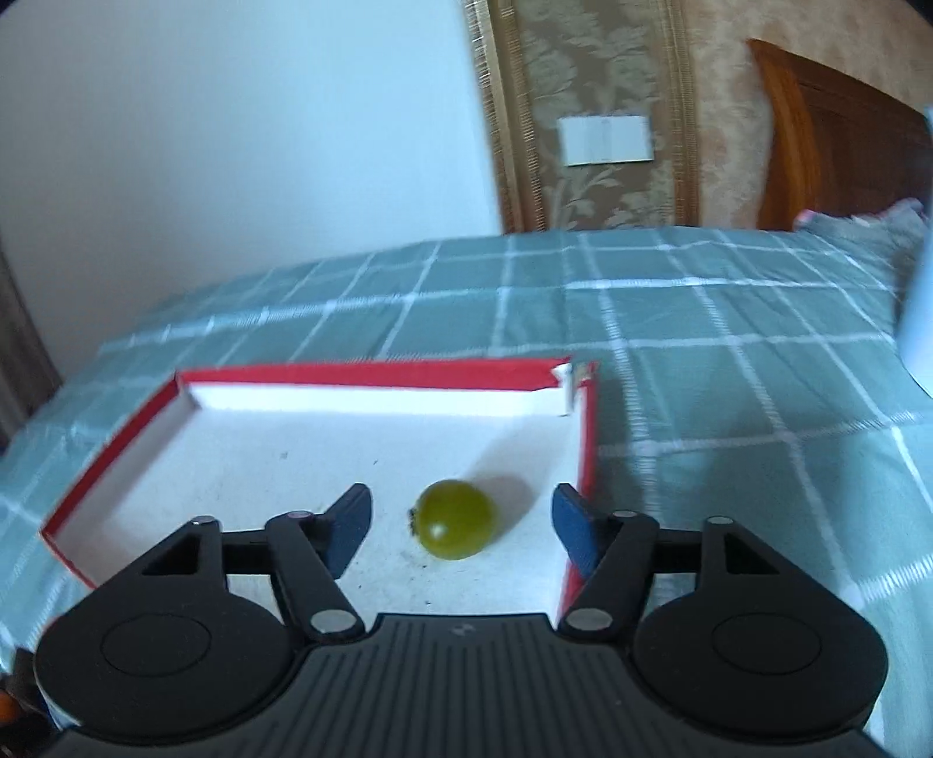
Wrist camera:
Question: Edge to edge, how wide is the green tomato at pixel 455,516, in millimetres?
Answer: 34 millimeters

